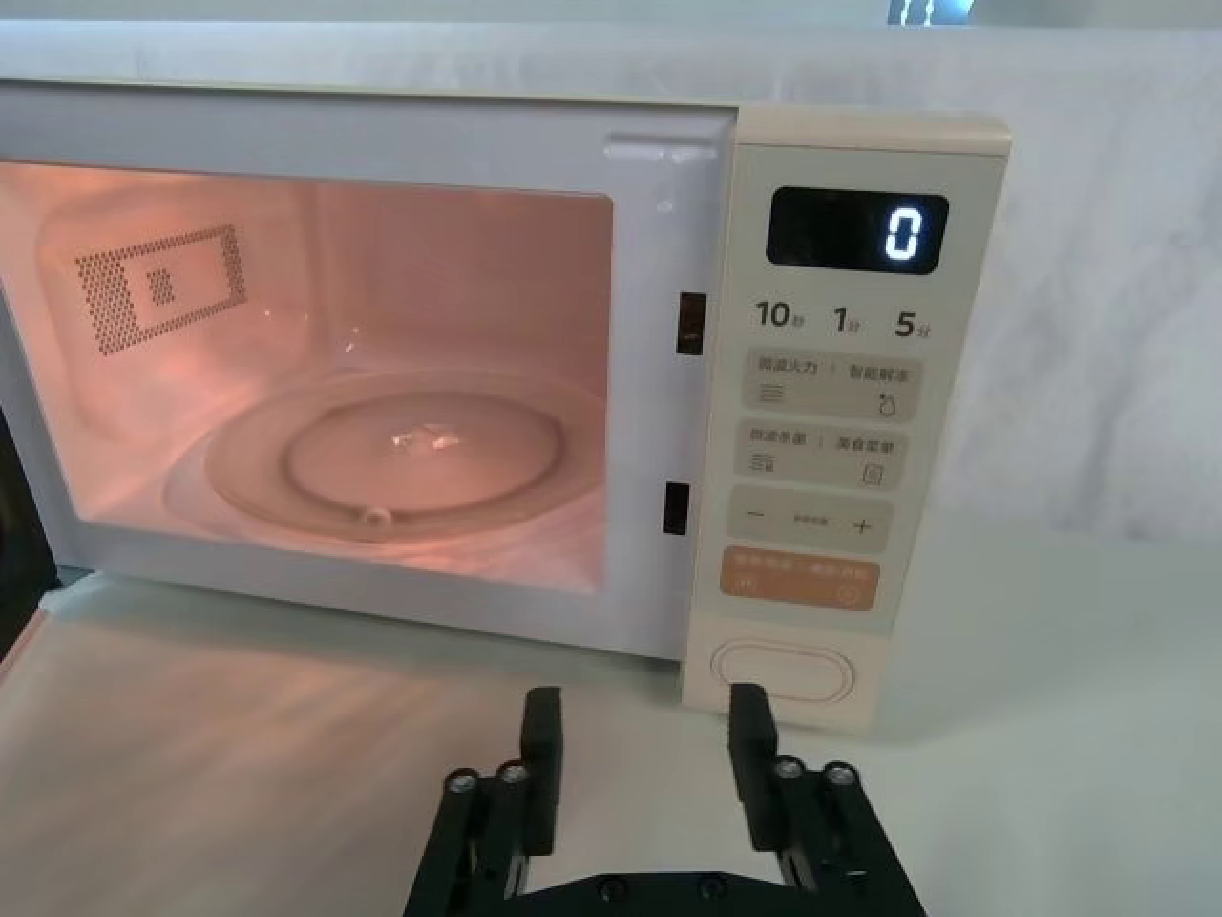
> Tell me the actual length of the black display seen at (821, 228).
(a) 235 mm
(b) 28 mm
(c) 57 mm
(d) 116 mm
c
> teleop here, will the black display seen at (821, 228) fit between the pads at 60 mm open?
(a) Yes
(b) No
a
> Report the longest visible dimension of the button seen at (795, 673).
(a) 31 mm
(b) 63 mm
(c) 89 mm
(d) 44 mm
b
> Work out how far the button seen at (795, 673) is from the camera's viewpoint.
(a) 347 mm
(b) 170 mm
a
